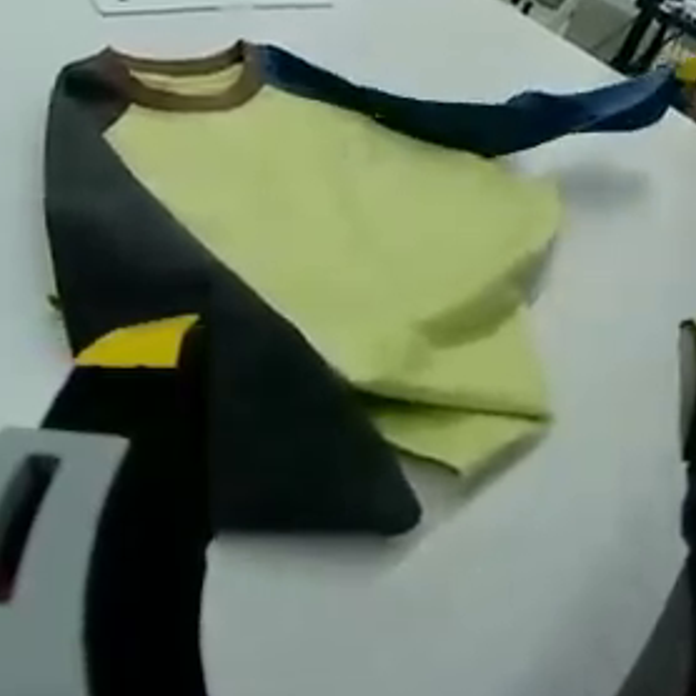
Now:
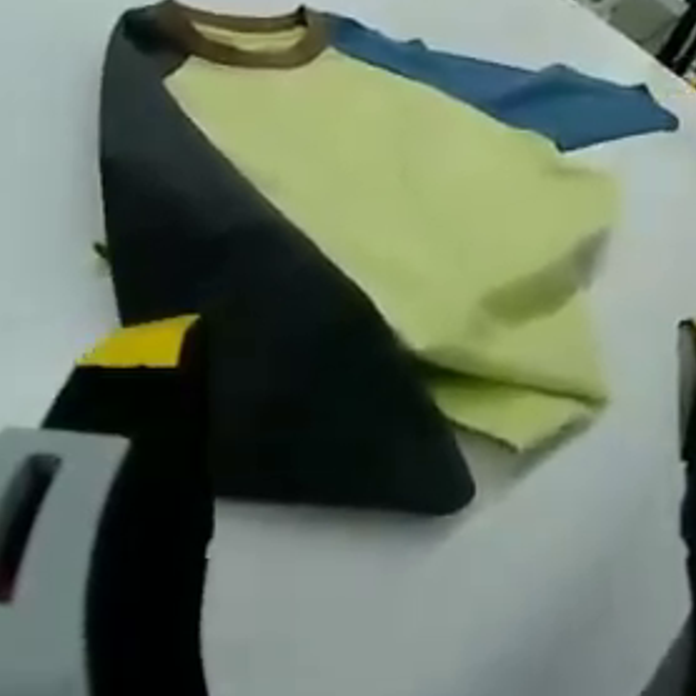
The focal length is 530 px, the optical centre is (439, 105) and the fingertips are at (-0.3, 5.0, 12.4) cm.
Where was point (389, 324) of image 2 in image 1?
[324, 358]
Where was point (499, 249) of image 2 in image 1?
[436, 273]
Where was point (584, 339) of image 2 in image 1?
[528, 356]
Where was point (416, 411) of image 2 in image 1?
[358, 439]
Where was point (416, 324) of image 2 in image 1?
[353, 356]
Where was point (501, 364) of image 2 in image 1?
[442, 388]
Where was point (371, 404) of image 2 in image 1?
[312, 434]
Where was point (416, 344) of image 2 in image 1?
[353, 376]
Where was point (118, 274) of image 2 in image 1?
[70, 321]
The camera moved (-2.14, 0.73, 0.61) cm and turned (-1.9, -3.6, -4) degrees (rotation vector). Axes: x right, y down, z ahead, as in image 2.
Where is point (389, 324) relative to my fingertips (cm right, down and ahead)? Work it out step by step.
In image 1: (324, 358)
Lens distortion: too large to triangulate
Estimated depth ≈ 18.8 cm
Right of the camera ≈ -1.9 cm
Down from the camera ≈ 8.3 cm
From the fingertips = (right, down, depth) - fingertips = (-1.9, 8.3, 18.8) - (-0.3, 5.0, 12.4) = (-1.6, 3.3, 6.4) cm
Would closing now pinch that exact spot? no
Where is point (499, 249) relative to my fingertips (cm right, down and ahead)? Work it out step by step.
In image 1: (436, 273)
Lens distortion: small
With the camera's turn undone = (436, 273) rotated by (1.9, 3.6, 4) degrees = (458, 255)
Disparity in x = 458 - 499 = -41 px
Pixels from centre = 458 - 439 = 19 px
Depth = (focal length · move right - pixels from centre · move ahead) / disparity = (530 · (-2.14) - 19 · 0.61) / (-41) = (-1134.2 - 11.59) / (-41) = -1145.79 / (-41) = 27.9 cm
Right of the camera ≈ 3.2 cm
Down from the camera ≈ 7.8 cm
From the fingertips = (right, down, depth) - fingertips = (3.2, 7.8, 27.9) - (-0.3, 5.0, 12.4) = (3.5, 2.8, 15.5) cm
Would closing now pinch that exact spot? no
